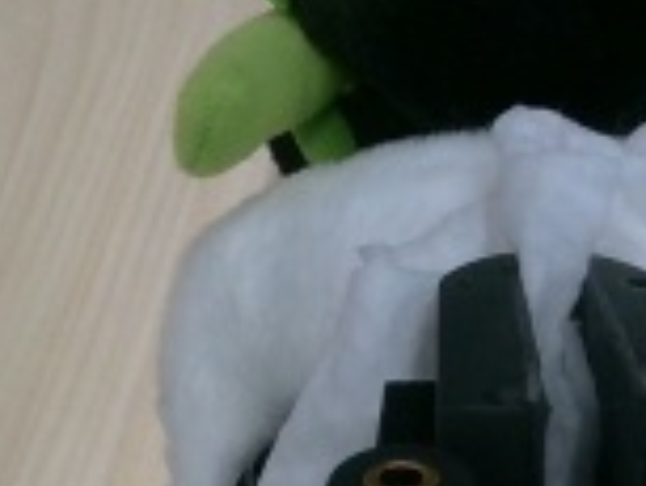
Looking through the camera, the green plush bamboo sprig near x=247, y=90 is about 11.7 cm away.
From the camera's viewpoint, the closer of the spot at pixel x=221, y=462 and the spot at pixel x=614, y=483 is the spot at pixel x=614, y=483.
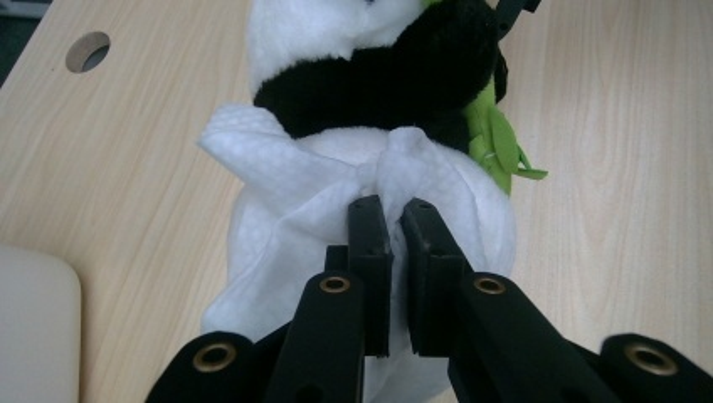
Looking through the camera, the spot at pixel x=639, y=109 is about 23.2 cm away.
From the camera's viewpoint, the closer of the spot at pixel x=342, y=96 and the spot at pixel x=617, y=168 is the spot at pixel x=342, y=96.
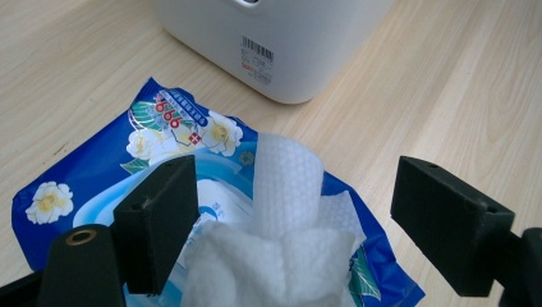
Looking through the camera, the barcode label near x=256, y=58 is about 19.3 cm away.
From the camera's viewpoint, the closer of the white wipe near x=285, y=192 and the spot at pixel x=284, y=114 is the white wipe near x=285, y=192.
